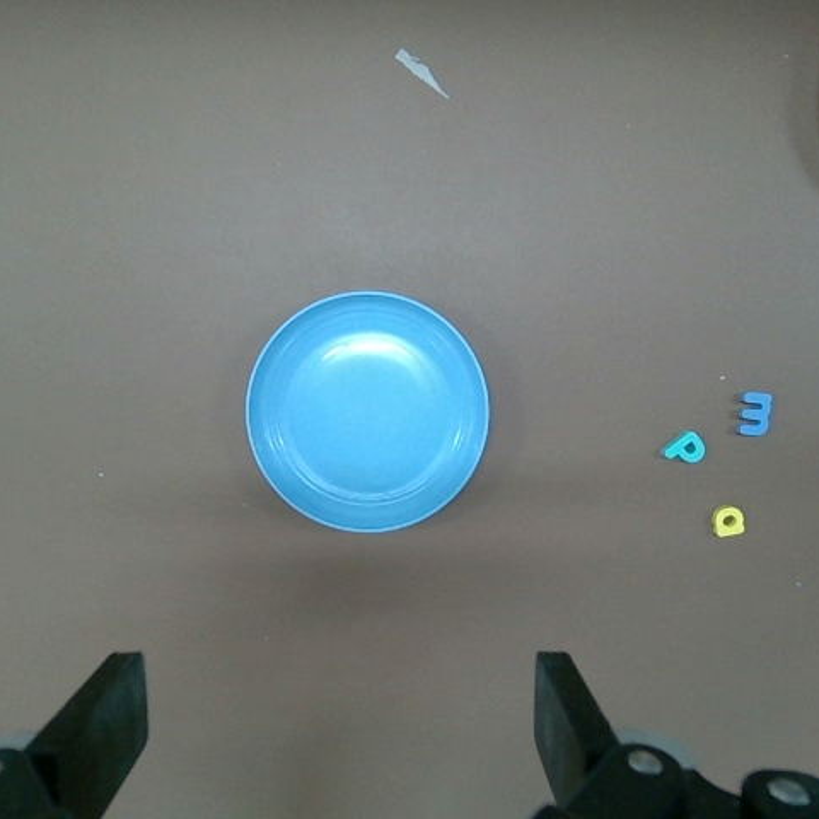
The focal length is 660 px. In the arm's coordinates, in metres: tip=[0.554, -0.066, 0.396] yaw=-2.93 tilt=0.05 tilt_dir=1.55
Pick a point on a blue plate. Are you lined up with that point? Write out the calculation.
Blue plate: at (285, 476)
Going straight down, the gripper lands at: (378, 424)
Gap right in the picture ≈ -0.077 m
Gap up in the picture ≈ -0.041 m
Picture right, in the arm's axes = (cos(yaw), sin(yaw)) = (cos(-2.93), sin(-2.93)) = (-0.978, -0.210)
Picture up, in the arm's axes = (-sin(yaw), cos(yaw)) = (0.210, -0.978)
Move = gap right × picture right + gap up × picture up = -0.077 × (-0.978, -0.210) + (-0.041) × (0.210, -0.978) = (0.067, 0.056) m
Target = tip + move = (0.554, -0.066) + (0.067, 0.056) = (0.621, -0.010) m
Length of the move = √(0.067² + 0.056²) = 0.087 m
Lined up (within 0.02 m)? 0.087 ≥ 0.02, so no
